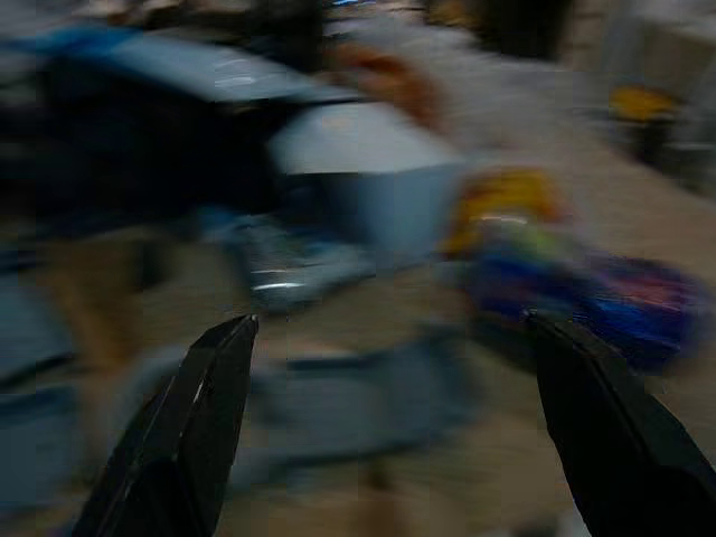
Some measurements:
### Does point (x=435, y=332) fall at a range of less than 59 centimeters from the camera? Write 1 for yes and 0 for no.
1

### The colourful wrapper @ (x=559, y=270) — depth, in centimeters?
Approx. 22 centimeters

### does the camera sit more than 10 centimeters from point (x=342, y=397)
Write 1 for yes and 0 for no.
1

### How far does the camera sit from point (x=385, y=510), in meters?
Approx. 0.17 meters

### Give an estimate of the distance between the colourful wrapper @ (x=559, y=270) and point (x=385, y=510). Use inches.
Approx. 5 inches

